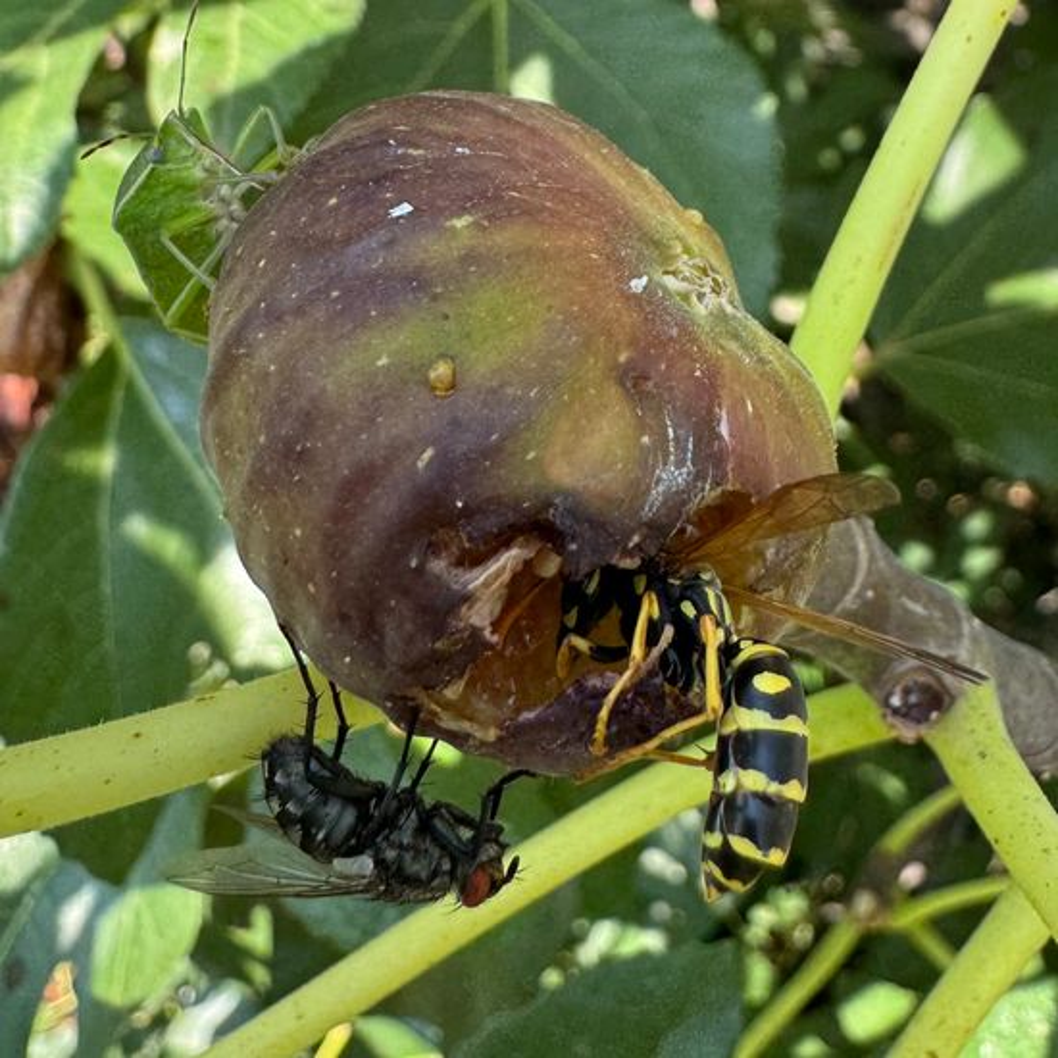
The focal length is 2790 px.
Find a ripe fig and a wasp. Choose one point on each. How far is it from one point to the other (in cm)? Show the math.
Ripe fig: pixel (485, 410), depth ≈ 13.3 cm
Wasp: pixel (730, 662), depth ≈ 15.0 cm
Gap in the image plane ≈ 1.8 cm
Depth gap = 15.0 - 13.3 = 1.7 cm
Total distance = √(gap in the image plane² + depth gap²) = √(1.8² + 1.7²) = 2.5 cm
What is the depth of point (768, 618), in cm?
15.1
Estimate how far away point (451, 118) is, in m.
0.146
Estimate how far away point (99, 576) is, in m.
0.213
